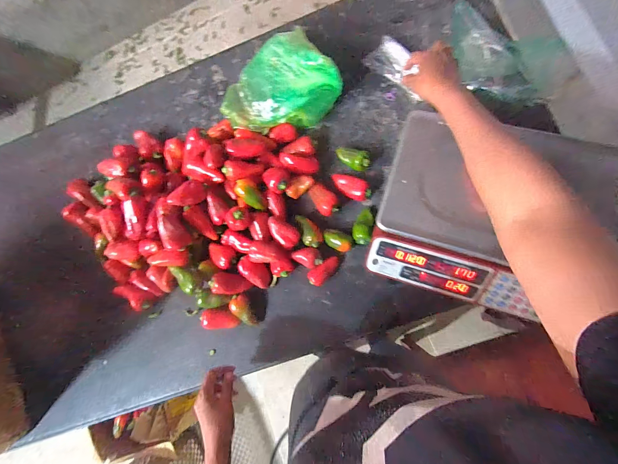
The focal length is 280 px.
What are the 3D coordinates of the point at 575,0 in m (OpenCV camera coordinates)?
(0.450, -0.391, 0.476)

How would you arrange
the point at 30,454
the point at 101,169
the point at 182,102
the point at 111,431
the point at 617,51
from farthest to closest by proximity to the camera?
the point at 30,454
the point at 111,431
the point at 182,102
the point at 101,169
the point at 617,51

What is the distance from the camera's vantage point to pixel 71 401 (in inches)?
25.32

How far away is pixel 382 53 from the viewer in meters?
0.620

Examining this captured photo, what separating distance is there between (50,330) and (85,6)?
159.6cm

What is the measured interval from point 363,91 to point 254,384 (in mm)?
1307

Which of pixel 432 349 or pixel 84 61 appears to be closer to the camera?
pixel 432 349

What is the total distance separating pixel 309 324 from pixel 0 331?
0.744 metres

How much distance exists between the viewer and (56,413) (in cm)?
64.3

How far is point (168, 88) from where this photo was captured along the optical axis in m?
0.708

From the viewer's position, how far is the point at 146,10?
5.034ft

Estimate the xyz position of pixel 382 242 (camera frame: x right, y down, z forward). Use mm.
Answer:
(138, 21, 531)

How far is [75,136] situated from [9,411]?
677 mm

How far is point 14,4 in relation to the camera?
50.17 inches

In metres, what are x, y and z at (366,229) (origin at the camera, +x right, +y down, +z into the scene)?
(0.120, -0.006, 0.590)

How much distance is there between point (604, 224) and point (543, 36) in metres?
0.373

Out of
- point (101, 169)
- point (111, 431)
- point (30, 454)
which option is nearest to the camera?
point (101, 169)

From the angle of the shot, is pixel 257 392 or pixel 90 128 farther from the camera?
pixel 257 392

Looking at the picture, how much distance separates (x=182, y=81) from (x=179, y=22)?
3.998 ft

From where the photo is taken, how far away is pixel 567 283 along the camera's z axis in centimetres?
22.9

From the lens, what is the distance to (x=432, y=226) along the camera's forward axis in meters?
0.488

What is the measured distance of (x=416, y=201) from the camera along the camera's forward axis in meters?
0.496

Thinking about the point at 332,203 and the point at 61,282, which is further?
the point at 61,282
